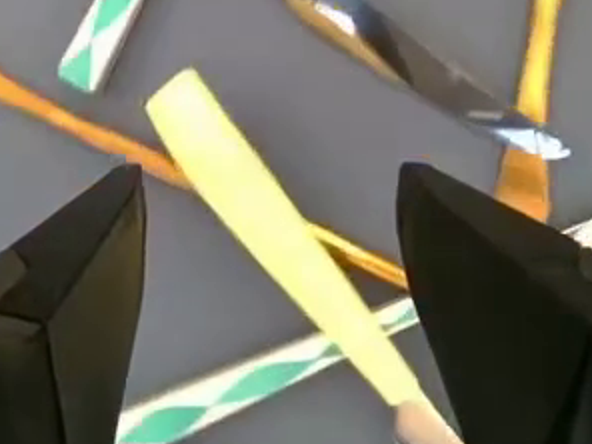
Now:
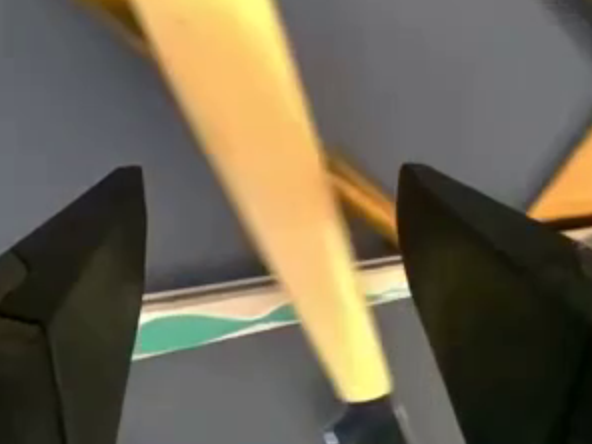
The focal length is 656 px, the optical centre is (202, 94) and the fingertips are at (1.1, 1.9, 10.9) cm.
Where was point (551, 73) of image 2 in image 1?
[454, 150]
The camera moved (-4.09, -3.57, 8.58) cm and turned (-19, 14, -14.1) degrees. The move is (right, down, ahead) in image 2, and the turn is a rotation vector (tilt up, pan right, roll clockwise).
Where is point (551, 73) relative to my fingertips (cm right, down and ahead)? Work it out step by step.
In image 1: (454, 150)
Lens distortion: small
Corrected for the turn = (454, 150) rotated by (19, -14, 14.1) degrees = (291, -28)
Disparity in x = 291 − 551 = -260 px
Pixels from centre = 291 − 202 = 89 px
Depth = (focal length × move right − pixels from centre × move ahead) / disparity = (656 × (-4.09) − 89 × 8.58) / (-260) = (-2683.04 − 763.62) / (-260) = -3446.66 / (-260) = 13.3 cm
Right of the camera = (x − centre x) × depth / focal length = (551 − 202) × 13.3 / 656 = 7.1 cm
Down from the camera = (y − centre y) × depth / focal length = (73 − 94) × 13.3 / 656 = -0.4 cm
Offset = (right, down, depth) − fingertips = (7.1, -0.4, 13.3) − (1.1, 1.9, 10.9) = (6.0, -2.3, 2.4) cm
Would the fingertips close on that exact spot? no
